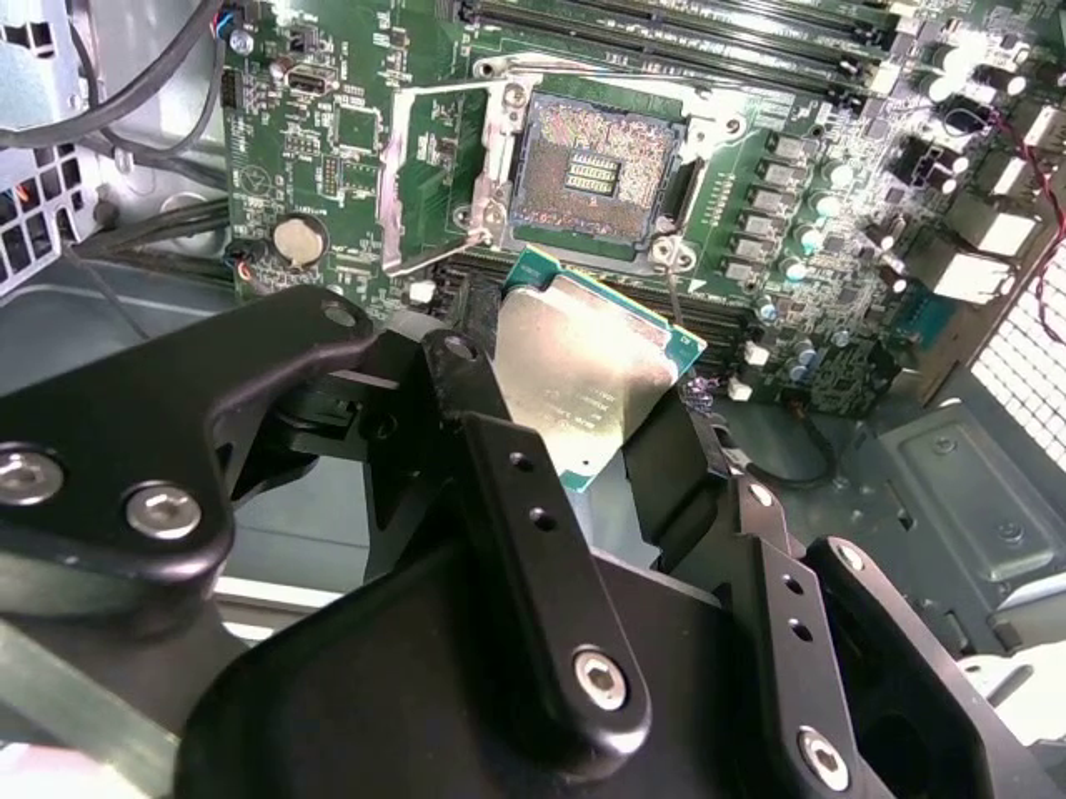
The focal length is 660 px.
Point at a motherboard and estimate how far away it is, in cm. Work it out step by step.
Location: (797, 175)
Opposite edges: (232, 208), (1045, 208)
Apparent span = 1045 - 232 = 813 px
Physical span ≈ 31.4 cm
Distance from the camera = focal length · physical span / apparent span = 660 · 31.4 / 813 = 25.5 cm
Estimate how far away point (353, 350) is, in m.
0.104
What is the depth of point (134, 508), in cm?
6.2
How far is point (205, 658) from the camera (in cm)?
6.2
